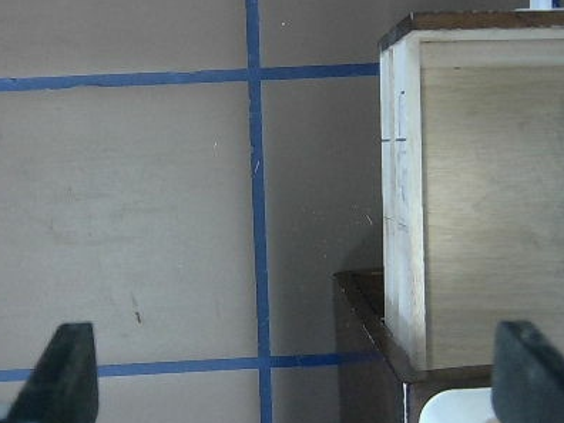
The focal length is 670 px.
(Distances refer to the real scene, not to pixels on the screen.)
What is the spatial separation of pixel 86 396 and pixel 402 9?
17.81 inches

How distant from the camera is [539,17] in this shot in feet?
1.142

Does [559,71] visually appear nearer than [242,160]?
Yes

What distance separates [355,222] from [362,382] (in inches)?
5.56

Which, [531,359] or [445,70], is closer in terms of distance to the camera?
[531,359]

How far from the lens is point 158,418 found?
56.3 cm

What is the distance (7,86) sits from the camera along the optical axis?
0.507 m

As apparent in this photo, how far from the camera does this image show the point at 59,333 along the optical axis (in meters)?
0.138

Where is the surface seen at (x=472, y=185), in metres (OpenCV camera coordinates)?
(0.118, -0.016, 0.423)

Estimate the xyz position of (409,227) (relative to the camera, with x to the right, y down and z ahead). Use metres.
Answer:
(0.074, 0.009, 0.392)

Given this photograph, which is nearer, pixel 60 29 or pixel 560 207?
pixel 560 207

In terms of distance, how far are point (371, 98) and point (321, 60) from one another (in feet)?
0.165

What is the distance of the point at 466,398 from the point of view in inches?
13.11

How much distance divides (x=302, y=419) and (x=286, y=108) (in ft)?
0.852

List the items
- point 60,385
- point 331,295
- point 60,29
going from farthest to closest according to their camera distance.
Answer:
point 331,295 > point 60,29 > point 60,385

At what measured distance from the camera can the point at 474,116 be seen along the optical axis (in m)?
0.419

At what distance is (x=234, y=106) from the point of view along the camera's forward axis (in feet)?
1.718

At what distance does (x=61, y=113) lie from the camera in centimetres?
51.4

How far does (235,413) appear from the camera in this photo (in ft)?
1.862

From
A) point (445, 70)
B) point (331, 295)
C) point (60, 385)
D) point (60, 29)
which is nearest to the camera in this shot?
point (60, 385)

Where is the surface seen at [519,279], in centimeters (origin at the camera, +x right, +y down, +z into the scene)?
(14.8, 4.2, 42.9)

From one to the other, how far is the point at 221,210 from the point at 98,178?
101 millimetres

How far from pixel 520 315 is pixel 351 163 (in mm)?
176
